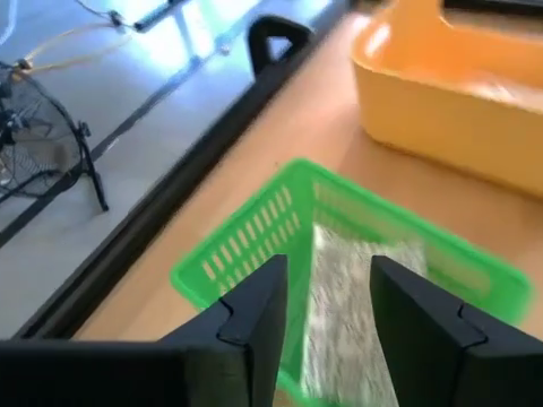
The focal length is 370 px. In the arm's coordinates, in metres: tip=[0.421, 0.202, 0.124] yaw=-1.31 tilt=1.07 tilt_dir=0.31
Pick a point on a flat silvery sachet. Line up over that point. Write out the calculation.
Flat silvery sachet: pixel (353, 287)
Spot straight below the gripper: (331, 370)
Offset right in the image ≈ 0.016 m
Offset up in the image ≈ 0.044 m
Image right, in the arm's axes = (cos(yaw), sin(yaw)) = (cos(-1.31), sin(-1.31)) = (0.258, -0.966)
Image up, in the arm's axes = (-sin(yaw), cos(yaw)) = (0.966, 0.258)
Move = offset right × image right + offset up × image up = 0.016 × (0.258, -0.966) + 0.044 × (0.966, 0.258) = (0.047, -0.004) m
Goal = tip + move = (0.421, 0.202) + (0.047, -0.004) = (0.468, 0.198) m
Length of the move = √(0.047² + (-0.004)²) = 0.047 m
Lined up before moving (within 0.02 m)? 0.047 ≥ 0.02, so no
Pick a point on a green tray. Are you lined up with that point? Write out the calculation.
Green tray: pixel (257, 226)
Spot straight below the gripper: (331, 370)
Offset right in the image ≈ -0.041 m
Offset up in the image ≈ 0.087 m
Image right, in the arm's axes = (cos(yaw), sin(yaw)) = (cos(-1.31), sin(-1.31)) = (0.258, -0.966)
Image up, in the arm's axes = (-sin(yaw), cos(yaw)) = (0.966, 0.258)
Move = offset right × image right + offset up × image up = -0.041 × (0.258, -0.966) + 0.087 × (0.966, 0.258) = (0.073, 0.062) m
Goal = tip + move = (0.421, 0.202) + (0.073, 0.062) = (0.494, 0.264) m
Length of the move = √(0.073² + 0.062²) = 0.096 m
Lined up (within 0.02 m)? 0.096 ≥ 0.02, so no
